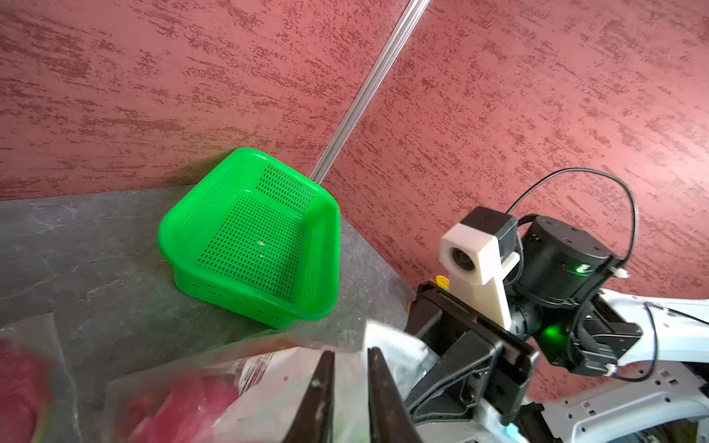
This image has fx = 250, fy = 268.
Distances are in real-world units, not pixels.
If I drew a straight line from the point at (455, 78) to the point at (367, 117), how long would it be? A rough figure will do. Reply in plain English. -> I'd say 11 in.
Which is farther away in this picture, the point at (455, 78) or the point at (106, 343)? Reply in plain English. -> I think the point at (455, 78).
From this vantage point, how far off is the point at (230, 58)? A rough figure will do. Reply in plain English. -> It's 16 in away.
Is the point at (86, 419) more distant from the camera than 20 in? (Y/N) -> N
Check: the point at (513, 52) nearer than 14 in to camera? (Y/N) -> N
